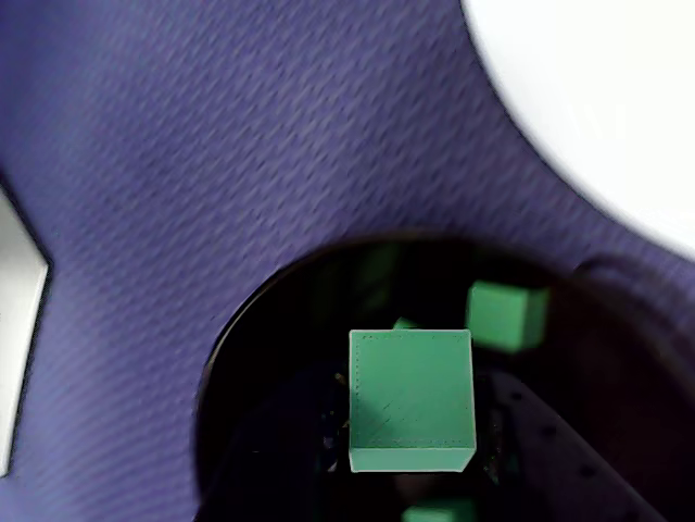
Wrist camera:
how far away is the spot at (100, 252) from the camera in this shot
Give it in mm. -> 279 mm
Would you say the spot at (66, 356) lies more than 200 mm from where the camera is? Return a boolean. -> True
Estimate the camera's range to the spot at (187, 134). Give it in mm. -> 253 mm
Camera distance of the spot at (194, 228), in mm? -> 253 mm
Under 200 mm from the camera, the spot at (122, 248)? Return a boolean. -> False
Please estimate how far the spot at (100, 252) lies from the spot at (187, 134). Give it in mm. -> 84 mm
